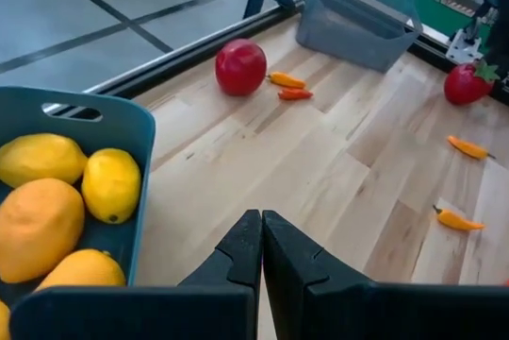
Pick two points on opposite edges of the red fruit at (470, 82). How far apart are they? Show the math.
Real size ≈ 6.2 cm
Opposite edges: (467, 63), (474, 100)
Size in the image = sqrt((474 - 467)^2 + (100 - 63)^2) = 38 px
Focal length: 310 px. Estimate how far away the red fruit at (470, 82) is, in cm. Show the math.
Depth = focal length * real size / size in the image = 310 * 6.2 / 38 = 50.6 cm
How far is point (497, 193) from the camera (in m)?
0.408
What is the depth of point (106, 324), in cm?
3.6
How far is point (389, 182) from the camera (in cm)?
37.6
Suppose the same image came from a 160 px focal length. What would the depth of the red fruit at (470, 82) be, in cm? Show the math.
Depth = focal length * real size / size in the image = 160 * 6.2 / 38 = 26.1 cm
